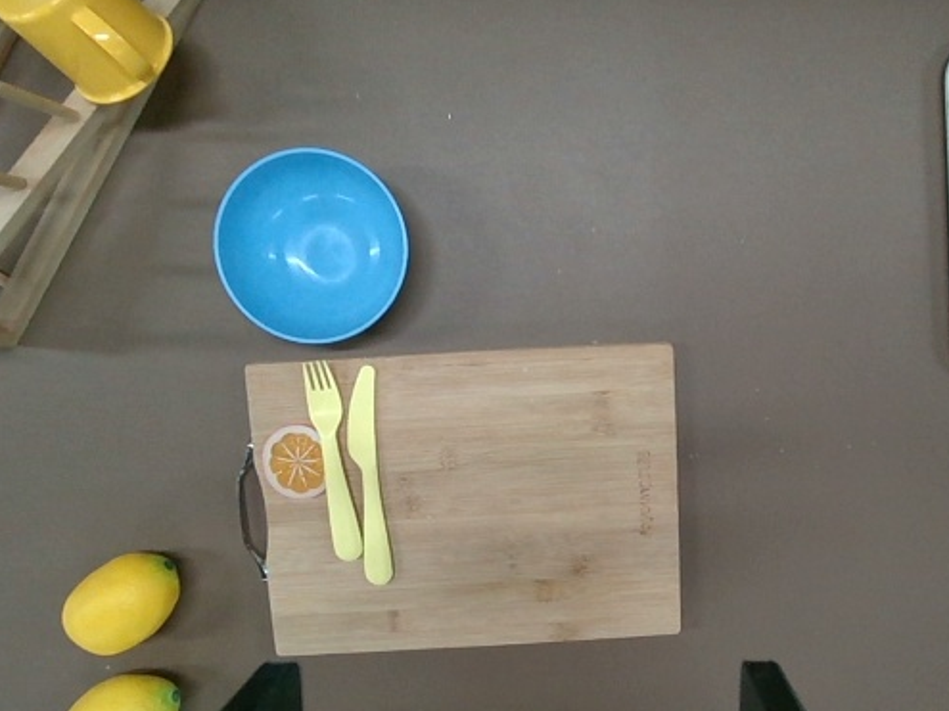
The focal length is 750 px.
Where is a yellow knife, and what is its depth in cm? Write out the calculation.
Pixel: (361, 418)
Opposite edges: (358, 379), (377, 583)
Apparent size = sqrt((377 - 358)^2 + (583 - 379)^2) = 205 px
True size: about 16.2 cm
Depth = focal length * true size / apparent size = 750 * 16.2 / 205 = 59.3 cm
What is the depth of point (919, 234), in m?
0.584
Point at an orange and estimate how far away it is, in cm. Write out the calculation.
Pixel: (292, 460)
Opposite edges: (293, 426), (293, 497)
Apparent size = 497 - 426 = 71 px
True size: about 5.5 cm
Depth = focal length * true size / apparent size = 750 * 5.5 / 71 = 58.1 cm
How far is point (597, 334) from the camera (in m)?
0.585
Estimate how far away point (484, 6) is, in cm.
55.2
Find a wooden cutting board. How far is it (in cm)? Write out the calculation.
Pixel: (528, 460)
Opposite edges: (267, 509), (675, 490)
Apparent size = sqrt((675 - 267)^2 + (509 - 490)^2) = 408 px
True size: about 32.0 cm
Depth = focal length * true size / apparent size = 750 * 32.0 / 408 = 58.8 cm
